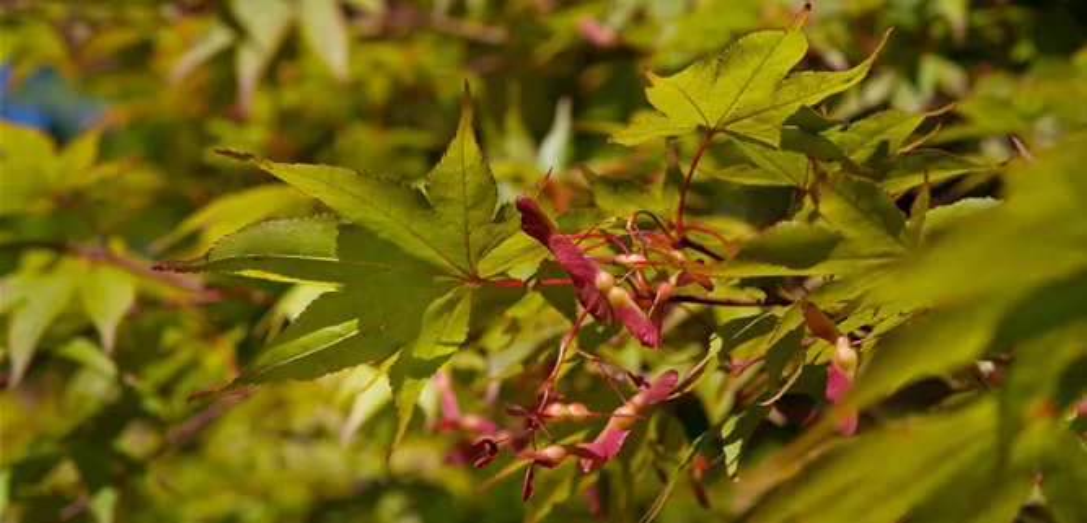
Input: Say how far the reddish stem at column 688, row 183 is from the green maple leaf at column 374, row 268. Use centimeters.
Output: 6.6
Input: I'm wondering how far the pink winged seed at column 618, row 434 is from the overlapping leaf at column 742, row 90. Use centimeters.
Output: 6.9
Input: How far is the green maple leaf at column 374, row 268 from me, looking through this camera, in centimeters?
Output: 30.9
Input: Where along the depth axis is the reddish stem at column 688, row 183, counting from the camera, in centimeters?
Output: 32.4
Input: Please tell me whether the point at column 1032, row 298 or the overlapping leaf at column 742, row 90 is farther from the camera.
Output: overlapping leaf at column 742, row 90
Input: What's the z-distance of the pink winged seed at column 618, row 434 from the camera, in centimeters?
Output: 30.2
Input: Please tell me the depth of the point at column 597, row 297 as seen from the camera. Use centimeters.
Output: 29.0
